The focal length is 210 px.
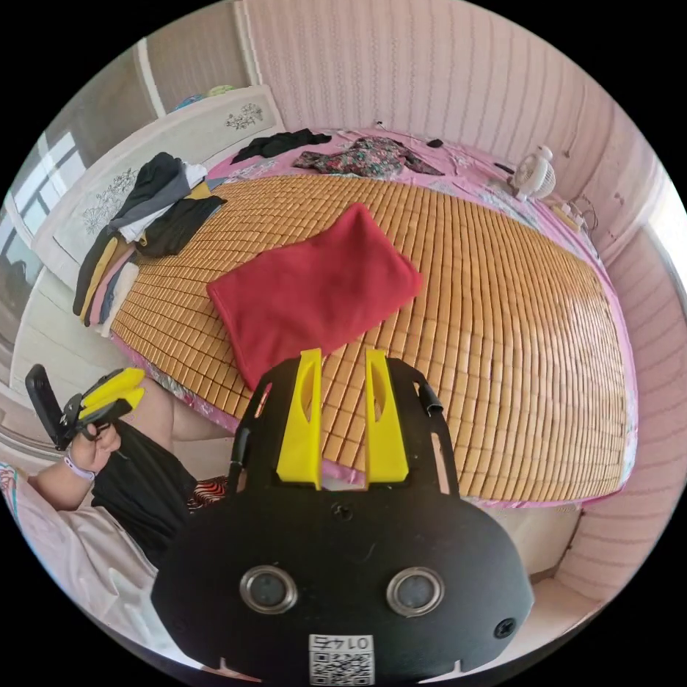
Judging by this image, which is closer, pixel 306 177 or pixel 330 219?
pixel 330 219

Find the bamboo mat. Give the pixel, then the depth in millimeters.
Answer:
[489, 299], 406 millimeters

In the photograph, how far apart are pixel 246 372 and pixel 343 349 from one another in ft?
0.607

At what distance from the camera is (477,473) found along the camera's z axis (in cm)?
26.9

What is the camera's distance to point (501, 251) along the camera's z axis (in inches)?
18.68

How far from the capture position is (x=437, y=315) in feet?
1.290

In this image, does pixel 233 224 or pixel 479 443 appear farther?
pixel 233 224

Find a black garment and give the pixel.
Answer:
(280, 144)

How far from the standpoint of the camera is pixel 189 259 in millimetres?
543

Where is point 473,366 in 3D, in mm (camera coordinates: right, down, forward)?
(247, 42, 345)

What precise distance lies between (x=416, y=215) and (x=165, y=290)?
818 mm

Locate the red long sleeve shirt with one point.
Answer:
(313, 292)

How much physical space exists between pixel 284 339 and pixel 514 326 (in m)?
0.494

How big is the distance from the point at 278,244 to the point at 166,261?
1.592 feet

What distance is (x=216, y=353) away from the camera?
1.288 ft

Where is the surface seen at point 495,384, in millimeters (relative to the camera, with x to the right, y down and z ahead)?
(290, 76, 325)

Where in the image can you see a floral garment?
[365,156]

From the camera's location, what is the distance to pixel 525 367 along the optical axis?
330mm

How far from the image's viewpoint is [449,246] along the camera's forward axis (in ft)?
1.577

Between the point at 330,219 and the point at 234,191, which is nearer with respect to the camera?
the point at 330,219

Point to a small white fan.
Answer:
(533, 175)

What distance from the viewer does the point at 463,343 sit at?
0.363m
